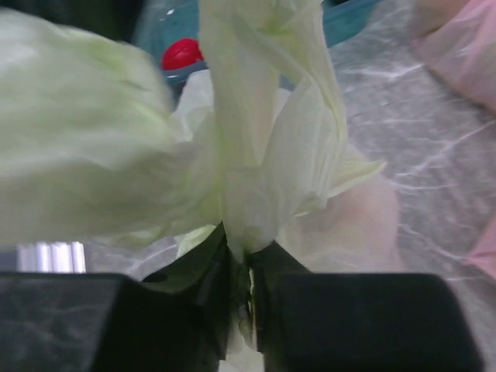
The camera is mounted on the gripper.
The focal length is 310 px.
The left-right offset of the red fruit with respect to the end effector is 8.6 centimetres left.
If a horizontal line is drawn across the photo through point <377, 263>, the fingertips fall above it.
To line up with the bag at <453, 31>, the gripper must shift right.
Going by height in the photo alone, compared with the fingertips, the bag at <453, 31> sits higher.
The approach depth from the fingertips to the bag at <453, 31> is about 26.4 centimetres.
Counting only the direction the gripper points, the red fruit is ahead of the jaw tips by 28.7 centimetres.
